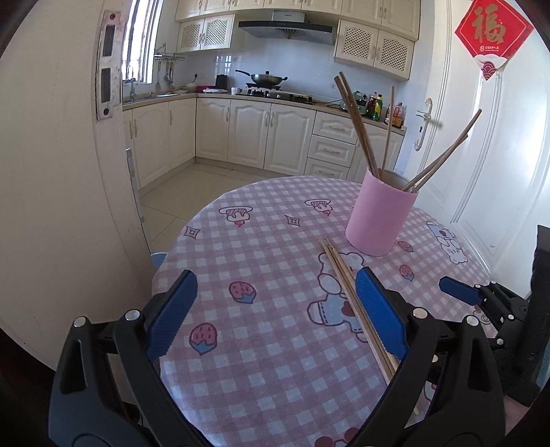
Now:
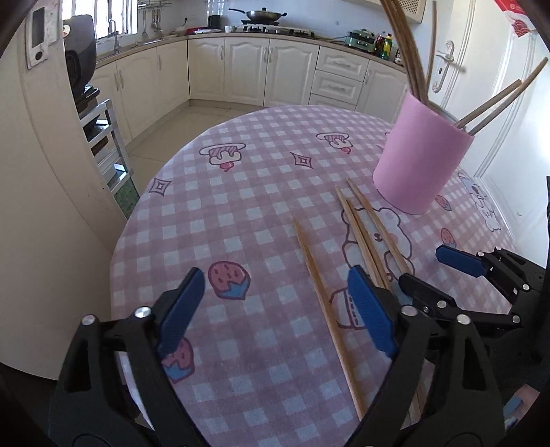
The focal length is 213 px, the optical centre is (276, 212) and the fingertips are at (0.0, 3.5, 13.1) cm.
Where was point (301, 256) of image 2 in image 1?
[289, 281]
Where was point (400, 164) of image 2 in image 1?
[361, 221]
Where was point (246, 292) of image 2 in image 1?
[253, 299]
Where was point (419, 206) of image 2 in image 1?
[378, 250]
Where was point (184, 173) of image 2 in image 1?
[209, 225]
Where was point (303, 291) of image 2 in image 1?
[290, 301]
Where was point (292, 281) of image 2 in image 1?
[283, 294]
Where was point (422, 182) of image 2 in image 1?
[378, 233]
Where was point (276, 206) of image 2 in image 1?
[273, 250]
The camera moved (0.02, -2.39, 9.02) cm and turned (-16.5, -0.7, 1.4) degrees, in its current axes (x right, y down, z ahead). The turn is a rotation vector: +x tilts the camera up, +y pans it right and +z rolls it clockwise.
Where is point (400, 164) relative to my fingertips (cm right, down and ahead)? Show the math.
Same point in image 1: (361, 221)
Lens distortion: too large to triangulate
Estimated depth ≈ 17.7 cm
Right of the camera ≈ 11.9 cm
Down from the camera ≈ -4.6 cm
Offset = (right, down, depth) − fingertips = (11.9, -4.6, 17.7) − (0.0, 3.5, 13.1) = (11.9, -8.1, 4.6) cm
Would the fingertips close on that exact spot? no
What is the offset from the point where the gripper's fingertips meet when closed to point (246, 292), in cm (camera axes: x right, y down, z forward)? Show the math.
Same point in image 1: (253, 299)
Lens distortion: small
Without the rotation = (253, 299) rotated by (16.5, 0.7, -1.4) degrees = (258, 234)
Parallax in y = 234 − 292 = -58 px
Pixels from centre = 234 − 212 = 22 px
Depth = (focal length × move down − pixels from centre × move ahead) / parallax = (213 × (-2.39) − 22 × 9.02) / (-58) = (-509.07 − 198.44) / (-58) = -707.51 / (-58) = 12.2 cm
Right of the camera ≈ -1.8 cm
Down from the camera ≈ 4.9 cm
Offset = (right, down, depth) − fingertips = (-1.8, 4.9, 12.2) − (0.0, 3.5, 13.1) = (-1.8, 1.4, -0.9) cm
Would the fingertips close on that exact spot? maybe
